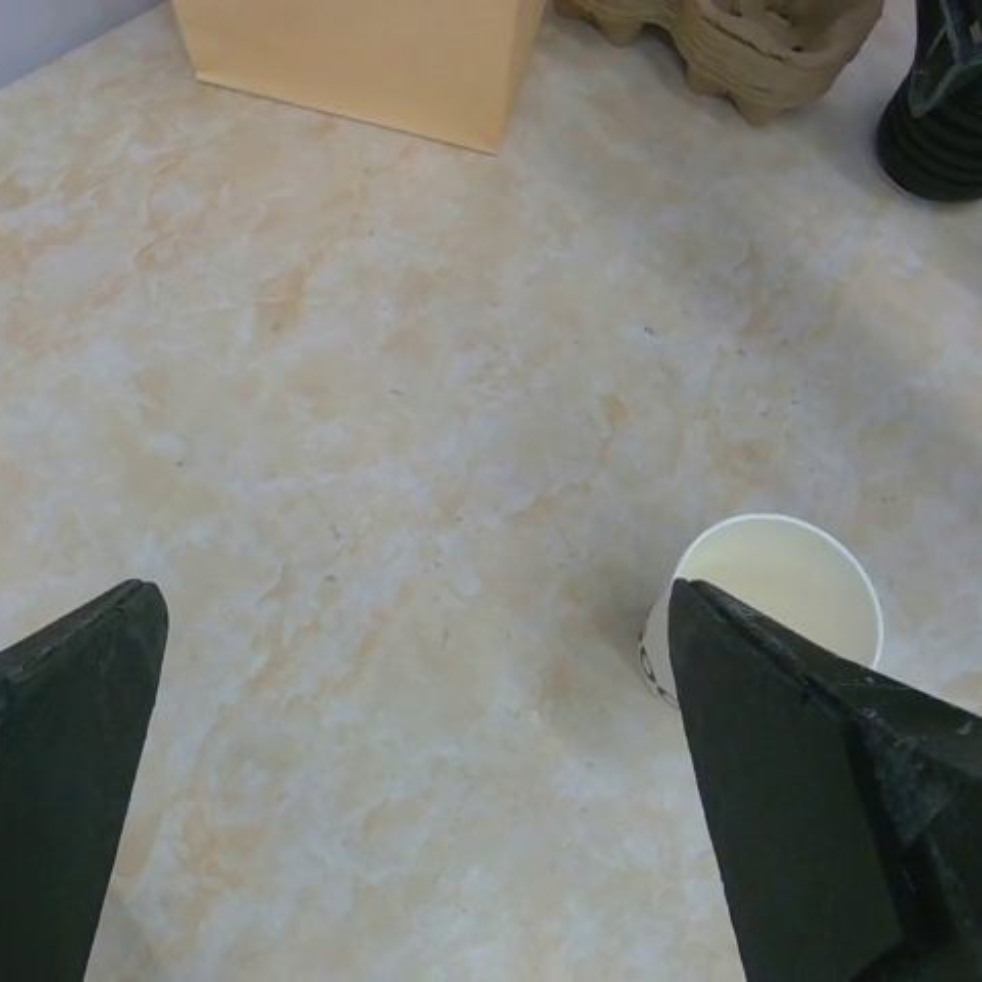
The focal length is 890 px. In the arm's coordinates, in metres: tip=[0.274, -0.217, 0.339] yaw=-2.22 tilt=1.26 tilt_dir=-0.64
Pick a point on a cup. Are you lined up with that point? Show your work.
Cup: pixel (764, 557)
Where the gripper would land if it went straight down: (416, 775)
Error right in the picture: about 0.158 m
Error up in the picture: about 0.087 m
Picture right, in the arm's axes = (cos(yaw), sin(yaw)) = (cos(-2.22), sin(-2.22)) = (-0.605, -0.797)
Picture up, in the arm's axes = (-sin(yaw), cos(yaw)) = (0.797, -0.605)
Move = error right * picture right + error up * picture up = 0.158 * (-0.605, -0.797) + 0.087 * (0.797, -0.605) = (-0.026, -0.179) m
New position = tip + move = (0.274, -0.217) + (-0.026, -0.179) = (0.248, -0.396) m
Distance to move = sqrt((-0.026)^2 + (-0.179)^2) = 0.181 m
Lined up (within 0.02 m)? 0.181 >= 0.02, so no
